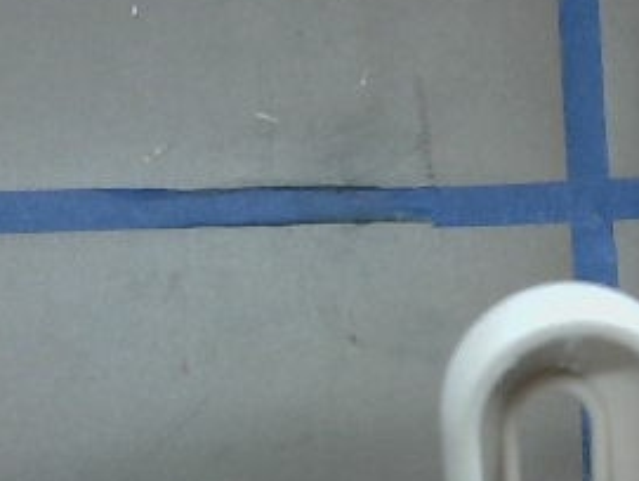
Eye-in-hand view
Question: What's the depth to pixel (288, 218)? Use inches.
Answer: approx. 10.4 in

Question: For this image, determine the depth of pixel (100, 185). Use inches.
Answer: approx. 10.8 in

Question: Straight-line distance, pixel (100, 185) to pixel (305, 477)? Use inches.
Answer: approx. 3.3 in

